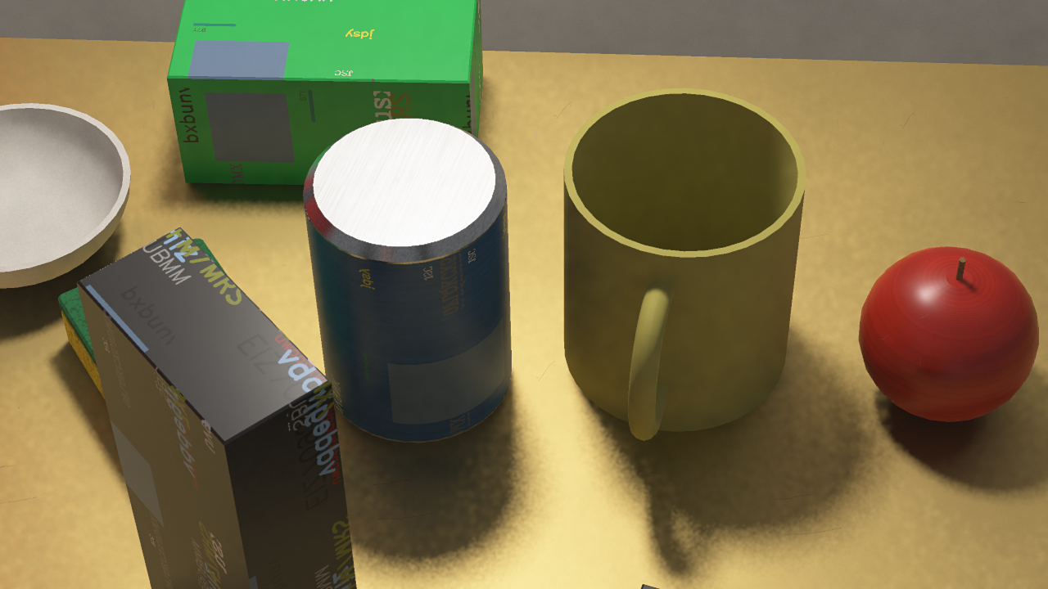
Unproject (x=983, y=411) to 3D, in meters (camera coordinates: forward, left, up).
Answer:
(0.827, -0.174, -0.044)

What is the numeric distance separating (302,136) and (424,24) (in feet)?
0.23

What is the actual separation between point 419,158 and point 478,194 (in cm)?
2.9

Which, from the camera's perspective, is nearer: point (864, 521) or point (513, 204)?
point (864, 521)

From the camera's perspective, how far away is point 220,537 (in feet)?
2.25

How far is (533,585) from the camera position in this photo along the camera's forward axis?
802mm

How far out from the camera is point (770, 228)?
0.79 meters

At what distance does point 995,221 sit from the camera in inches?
36.39

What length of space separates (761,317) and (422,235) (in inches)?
5.37

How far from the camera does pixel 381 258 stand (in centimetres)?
76.8

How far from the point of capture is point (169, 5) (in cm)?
113.5

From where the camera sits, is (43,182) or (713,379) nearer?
(713,379)

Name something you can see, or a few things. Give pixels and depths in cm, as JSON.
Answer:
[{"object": "mug", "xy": [675, 299], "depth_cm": 79.4}]

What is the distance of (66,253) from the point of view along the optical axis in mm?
877

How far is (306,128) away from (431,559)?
20.8cm

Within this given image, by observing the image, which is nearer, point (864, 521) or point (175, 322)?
point (175, 322)

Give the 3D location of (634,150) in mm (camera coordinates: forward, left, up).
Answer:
(852, -43, 57)

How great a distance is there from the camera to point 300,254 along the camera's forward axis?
0.92 metres
